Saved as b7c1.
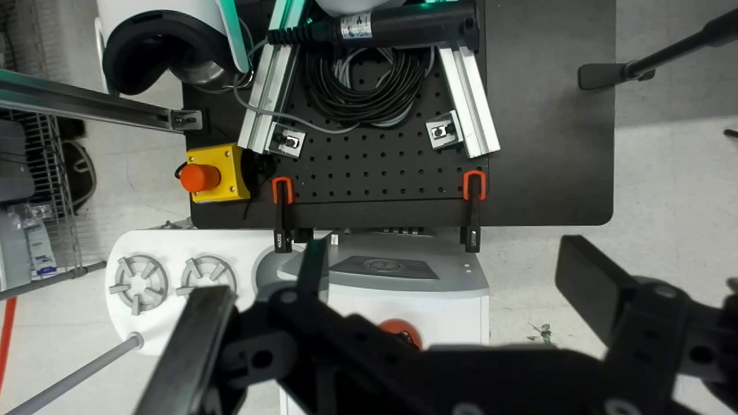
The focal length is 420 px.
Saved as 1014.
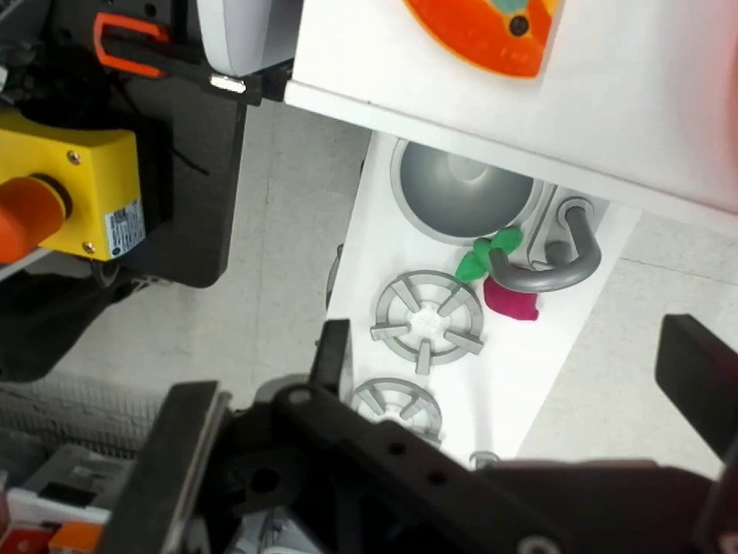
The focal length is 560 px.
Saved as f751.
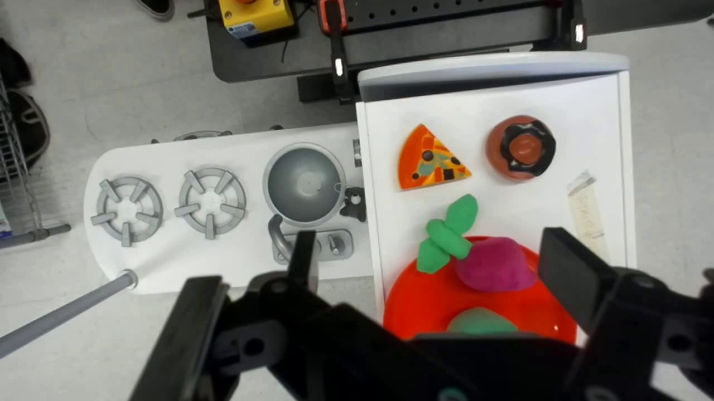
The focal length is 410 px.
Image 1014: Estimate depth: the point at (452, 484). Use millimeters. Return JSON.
{"estimate_mm": 82}

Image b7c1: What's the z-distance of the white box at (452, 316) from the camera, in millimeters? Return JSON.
{"estimate_mm": 490}

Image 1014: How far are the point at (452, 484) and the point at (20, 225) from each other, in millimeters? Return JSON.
{"estimate_mm": 286}

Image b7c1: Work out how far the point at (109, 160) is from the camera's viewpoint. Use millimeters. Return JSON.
{"estimate_mm": 1505}

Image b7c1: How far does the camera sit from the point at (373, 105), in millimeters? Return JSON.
{"estimate_mm": 550}

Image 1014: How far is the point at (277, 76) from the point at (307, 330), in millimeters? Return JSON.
{"estimate_mm": 1055}

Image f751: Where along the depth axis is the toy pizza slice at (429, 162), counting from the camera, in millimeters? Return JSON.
{"estimate_mm": 391}

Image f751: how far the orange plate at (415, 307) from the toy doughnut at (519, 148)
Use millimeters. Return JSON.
{"estimate_mm": 181}

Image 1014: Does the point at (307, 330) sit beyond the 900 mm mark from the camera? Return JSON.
{"estimate": true}

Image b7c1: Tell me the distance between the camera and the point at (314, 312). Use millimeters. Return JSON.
{"estimate_mm": 107}

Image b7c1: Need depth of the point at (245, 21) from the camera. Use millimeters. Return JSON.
{"estimate_mm": 590}

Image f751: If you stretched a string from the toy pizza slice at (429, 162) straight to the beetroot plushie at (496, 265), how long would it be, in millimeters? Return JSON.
{"estimate_mm": 113}

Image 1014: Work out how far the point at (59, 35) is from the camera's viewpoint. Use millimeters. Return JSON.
{"estimate_mm": 334}

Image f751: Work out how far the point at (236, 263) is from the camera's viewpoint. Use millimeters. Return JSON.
{"estimate_mm": 827}

